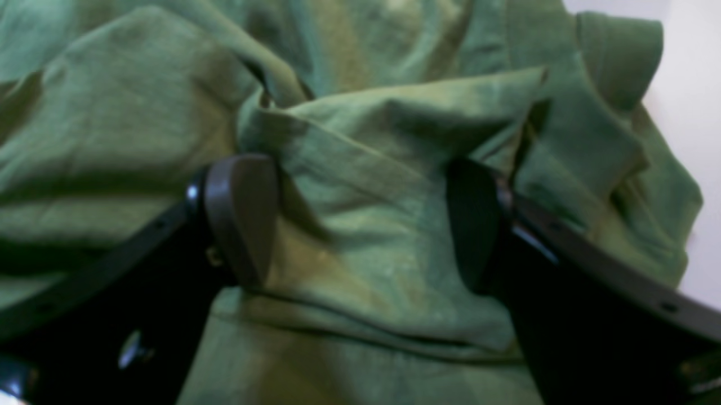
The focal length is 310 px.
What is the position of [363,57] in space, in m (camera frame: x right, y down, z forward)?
(0.000, -0.050, 0.106)

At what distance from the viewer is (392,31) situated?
0.105 metres

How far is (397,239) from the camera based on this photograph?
0.100 meters

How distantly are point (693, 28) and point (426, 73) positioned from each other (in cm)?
13.8

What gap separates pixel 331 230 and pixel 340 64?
0.056 m

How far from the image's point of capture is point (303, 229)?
0.103 meters

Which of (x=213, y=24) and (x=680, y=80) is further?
(x=680, y=80)

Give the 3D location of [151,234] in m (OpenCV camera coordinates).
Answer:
(-0.045, 0.007, 0.066)

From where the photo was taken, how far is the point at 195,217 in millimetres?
71

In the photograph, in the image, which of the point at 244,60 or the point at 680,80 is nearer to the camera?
the point at 244,60

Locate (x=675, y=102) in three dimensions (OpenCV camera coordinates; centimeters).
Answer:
(13.9, -4.5, 13.4)

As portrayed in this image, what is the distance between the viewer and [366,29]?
0.105m

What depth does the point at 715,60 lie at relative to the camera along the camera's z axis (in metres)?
0.136

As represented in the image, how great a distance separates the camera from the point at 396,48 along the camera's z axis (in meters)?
0.106

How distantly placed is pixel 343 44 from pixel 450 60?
1.47 inches

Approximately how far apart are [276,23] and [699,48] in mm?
185

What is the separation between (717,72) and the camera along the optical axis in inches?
5.33

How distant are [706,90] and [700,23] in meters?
0.032

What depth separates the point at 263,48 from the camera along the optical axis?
4.02 inches
